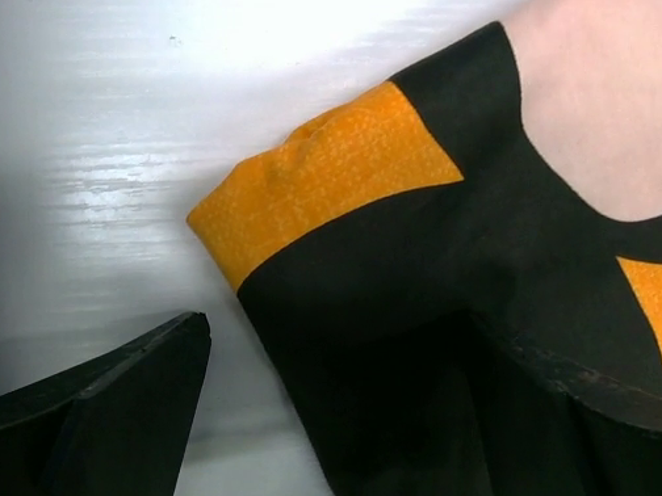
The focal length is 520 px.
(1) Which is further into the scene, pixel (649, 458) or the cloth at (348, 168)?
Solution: It would be the cloth at (348, 168).
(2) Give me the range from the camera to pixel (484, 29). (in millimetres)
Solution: Roughly 153 mm.
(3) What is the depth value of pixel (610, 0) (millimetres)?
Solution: Close to 158 mm.
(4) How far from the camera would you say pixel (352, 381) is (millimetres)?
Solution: Roughly 147 mm.
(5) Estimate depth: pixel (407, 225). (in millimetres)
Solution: It's roughly 147 mm from the lens.
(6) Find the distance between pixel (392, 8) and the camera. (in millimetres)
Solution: 169 mm.
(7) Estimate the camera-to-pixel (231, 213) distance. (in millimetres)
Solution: Somewhere near 144 mm.
